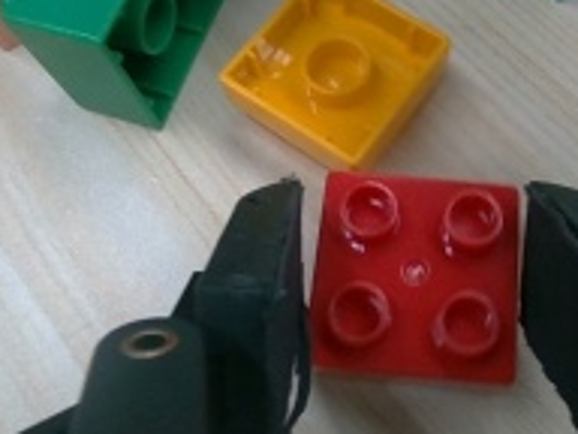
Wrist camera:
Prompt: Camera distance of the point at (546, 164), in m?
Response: 0.123m

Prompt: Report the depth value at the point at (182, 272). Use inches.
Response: 5.0in

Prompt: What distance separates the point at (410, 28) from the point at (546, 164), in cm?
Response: 3.7cm

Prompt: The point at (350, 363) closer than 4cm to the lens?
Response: No

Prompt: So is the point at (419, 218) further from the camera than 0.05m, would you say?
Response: Yes

